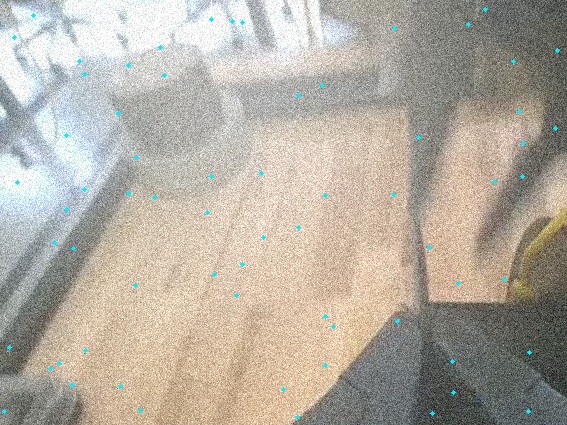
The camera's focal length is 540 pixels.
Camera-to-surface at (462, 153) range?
22.2in
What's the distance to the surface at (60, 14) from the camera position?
139.8in
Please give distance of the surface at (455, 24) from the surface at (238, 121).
17.2in
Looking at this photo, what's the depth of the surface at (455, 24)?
8.2in
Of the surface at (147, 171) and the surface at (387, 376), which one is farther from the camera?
the surface at (147, 171)
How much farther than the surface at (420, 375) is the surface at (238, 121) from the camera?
21.7in
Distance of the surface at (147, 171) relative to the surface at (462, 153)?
13.5in
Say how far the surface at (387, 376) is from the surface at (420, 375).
0.4in
